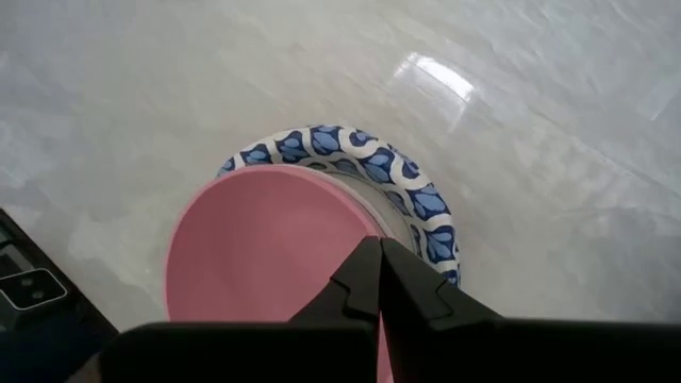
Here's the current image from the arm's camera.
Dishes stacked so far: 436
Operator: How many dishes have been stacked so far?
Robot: So far, 436 dishes have been stacked.
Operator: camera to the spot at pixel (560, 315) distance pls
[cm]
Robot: around 22.9 cm
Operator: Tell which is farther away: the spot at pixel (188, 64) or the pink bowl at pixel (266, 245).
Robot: the spot at pixel (188, 64)
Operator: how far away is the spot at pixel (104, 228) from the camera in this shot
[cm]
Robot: around 33.6 cm
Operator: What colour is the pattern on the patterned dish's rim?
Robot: The pattern on the rim is blue.
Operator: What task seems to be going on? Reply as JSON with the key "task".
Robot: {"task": "stacking or unstacking dishes"}
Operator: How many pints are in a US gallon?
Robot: There are 8 US pints in a US gallon.
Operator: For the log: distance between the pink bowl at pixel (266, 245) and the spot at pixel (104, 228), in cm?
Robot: around 23.1 cm
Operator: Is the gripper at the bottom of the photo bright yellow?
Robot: No, the gripper at the bottom of the photo is black.
